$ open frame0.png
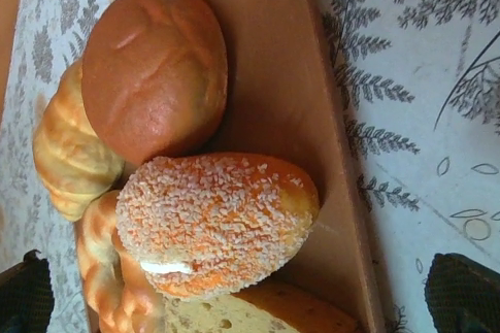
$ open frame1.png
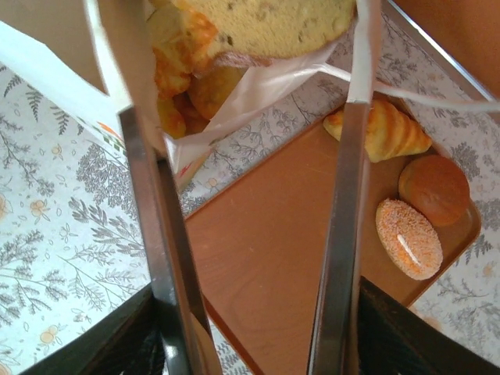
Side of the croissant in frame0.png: left.
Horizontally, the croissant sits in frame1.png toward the right.
